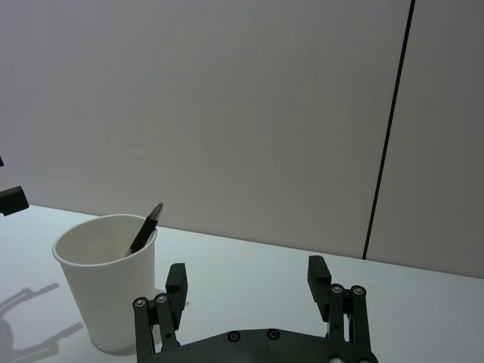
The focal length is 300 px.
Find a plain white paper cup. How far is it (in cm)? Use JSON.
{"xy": [104, 279], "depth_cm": 23.6}
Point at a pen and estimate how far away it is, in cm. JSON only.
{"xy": [150, 223], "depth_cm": 27.4}
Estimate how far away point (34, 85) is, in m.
0.463
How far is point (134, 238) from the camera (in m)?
0.303
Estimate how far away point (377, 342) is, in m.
0.306
